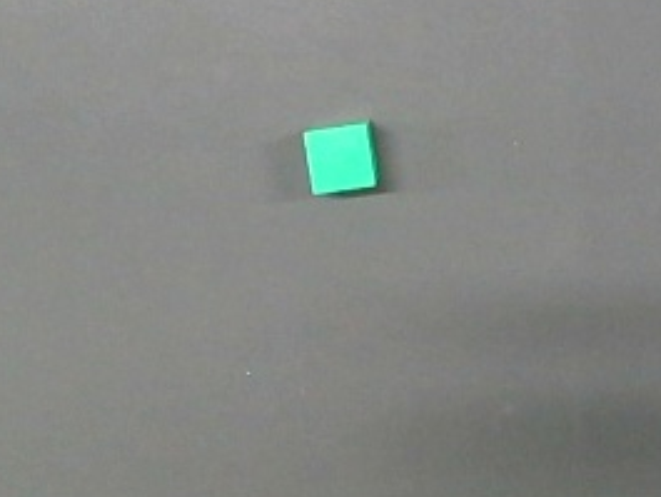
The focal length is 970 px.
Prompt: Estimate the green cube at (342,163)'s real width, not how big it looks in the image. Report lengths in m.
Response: 0.040 metres

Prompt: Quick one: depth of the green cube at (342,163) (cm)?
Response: 55.4 centimetres

